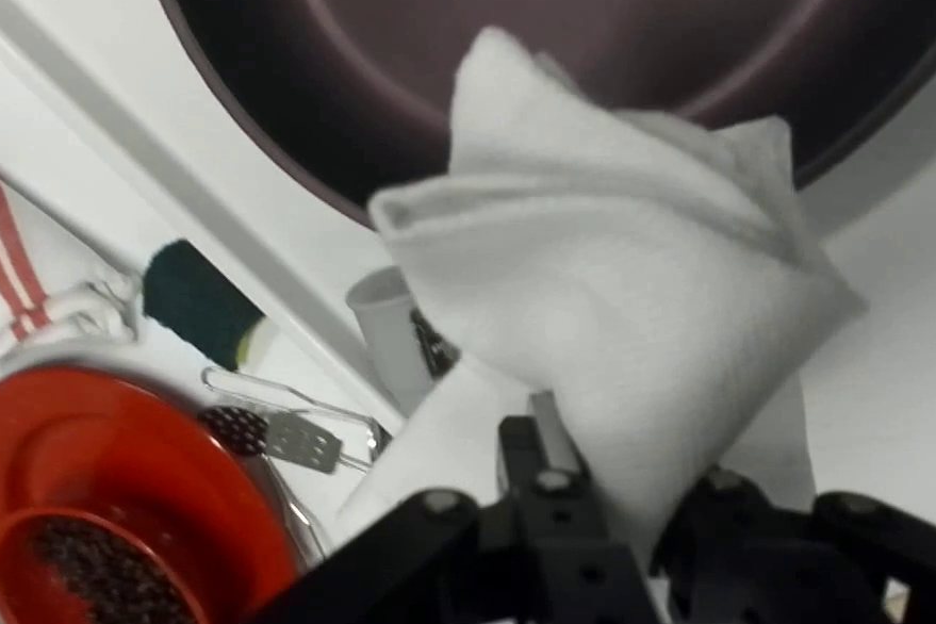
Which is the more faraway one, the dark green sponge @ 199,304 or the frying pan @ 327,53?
the dark green sponge
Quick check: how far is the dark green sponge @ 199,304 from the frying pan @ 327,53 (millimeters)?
152 mm
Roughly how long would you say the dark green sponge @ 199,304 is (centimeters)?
6.7 cm
